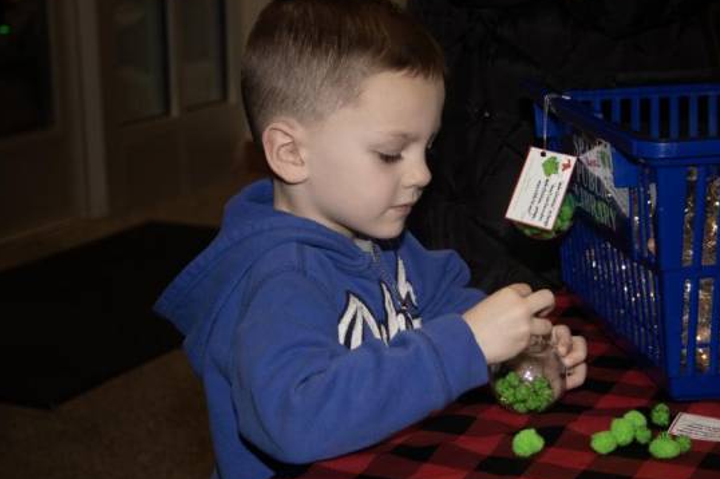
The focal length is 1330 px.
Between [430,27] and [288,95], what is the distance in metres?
0.73

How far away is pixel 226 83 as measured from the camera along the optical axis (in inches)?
210

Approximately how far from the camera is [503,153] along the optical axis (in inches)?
72.7

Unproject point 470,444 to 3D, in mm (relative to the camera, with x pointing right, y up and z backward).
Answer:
(92, -170, -1102)

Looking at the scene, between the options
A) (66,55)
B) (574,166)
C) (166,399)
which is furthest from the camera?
(66,55)

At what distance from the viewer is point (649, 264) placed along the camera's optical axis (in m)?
1.18

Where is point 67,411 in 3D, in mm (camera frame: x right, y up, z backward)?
(-642, -378, -2936)

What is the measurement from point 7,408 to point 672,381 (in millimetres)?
2077

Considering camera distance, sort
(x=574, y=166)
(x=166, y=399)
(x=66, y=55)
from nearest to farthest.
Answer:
1. (x=574, y=166)
2. (x=166, y=399)
3. (x=66, y=55)

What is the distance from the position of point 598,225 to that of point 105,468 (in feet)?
5.29

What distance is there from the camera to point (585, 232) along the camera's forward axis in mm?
1393

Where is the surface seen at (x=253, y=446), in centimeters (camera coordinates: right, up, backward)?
(-10, -19, -120)

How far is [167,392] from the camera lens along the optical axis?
3.04 meters

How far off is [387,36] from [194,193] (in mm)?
3959

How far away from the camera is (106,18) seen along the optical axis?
14.9 ft

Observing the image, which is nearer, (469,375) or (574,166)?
(469,375)

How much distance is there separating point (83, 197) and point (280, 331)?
12.0ft

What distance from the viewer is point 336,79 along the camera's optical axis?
1.17m

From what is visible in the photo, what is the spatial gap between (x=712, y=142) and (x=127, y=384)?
219cm

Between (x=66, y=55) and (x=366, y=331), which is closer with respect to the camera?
(x=366, y=331)

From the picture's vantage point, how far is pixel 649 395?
1221 millimetres

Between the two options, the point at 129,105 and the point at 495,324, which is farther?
the point at 129,105

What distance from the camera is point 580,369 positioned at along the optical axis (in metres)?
1.24
